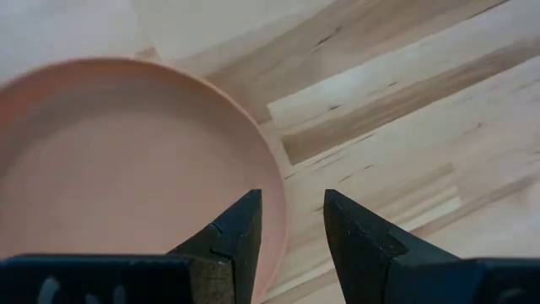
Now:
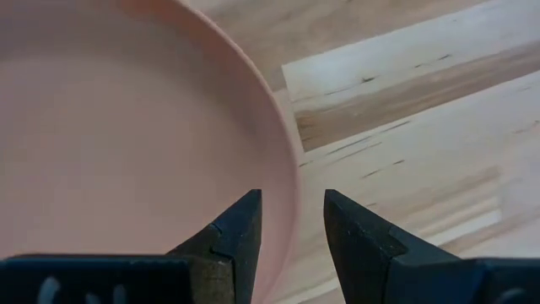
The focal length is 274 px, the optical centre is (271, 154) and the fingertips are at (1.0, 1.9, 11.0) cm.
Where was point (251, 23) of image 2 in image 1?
[241, 77]
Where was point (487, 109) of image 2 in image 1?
[434, 119]
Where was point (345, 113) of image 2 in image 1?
[320, 134]
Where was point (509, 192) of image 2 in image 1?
[465, 182]
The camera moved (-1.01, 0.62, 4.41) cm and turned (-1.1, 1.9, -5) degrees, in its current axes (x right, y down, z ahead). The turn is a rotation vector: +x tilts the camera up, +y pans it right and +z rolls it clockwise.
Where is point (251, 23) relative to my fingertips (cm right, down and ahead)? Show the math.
Same point in image 1: (241, 77)
Lens distortion: small
Corrected for the turn = (241, 77) rotated by (1.1, -1.9, 5) degrees = (239, 68)
Parallax in y = 68 - 23 = 45 px
Pixels from centre = 68 - 154 = -86 px
Depth = (focal length * move down - pixels from centre * move ahead) / parallax = (274 * 0.62 - (-86) * 4.41) / 45 = (169.88 - (-379.26)) / 45 = 549.14 / 45 = 12.2 cm
Right of the camera = (x - centre x) * depth / focal length = (251 - 271) * 12.2 / 274 = -0.9 cm
Down from the camera = (y - centre y) * depth / focal length = (23 - 154) * 12.2 / 274 = -5.8 cm
From the fingertips = (right, down, depth) - fingertips = (-0.9, -5.8, 12.2) - (1.0, 1.9, 11.0) = (-1.9, -7.7, 1.2) cm
Between the fingers? no
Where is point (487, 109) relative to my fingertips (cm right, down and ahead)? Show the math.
Same point in image 1: (434, 119)
Lens distortion: small
Corrected for the turn = (434, 119) rotated by (1.1, -1.9, 5) degrees = (425, 128)
Parallax in x = 425 - 487 = -62 px
Pixels from centre = 425 - 271 = 154 px
Depth = (focal length * move right - pixels from centre * move ahead) / parallax = (274 * (-1.01) - 154 * 4.41) / (-62) = (-276.74 - 679.14) / (-62) = -955.88 / (-62) = 15.4 cm
Right of the camera: about 12.3 cm
Down from the camera: about -2.6 cm
From the fingertips = (right, down, depth) - fingertips = (12.3, -2.6, 15.4) - (1.0, 1.9, 11.0) = (11.3, -4.5, 4.4) cm
Between the fingers? no
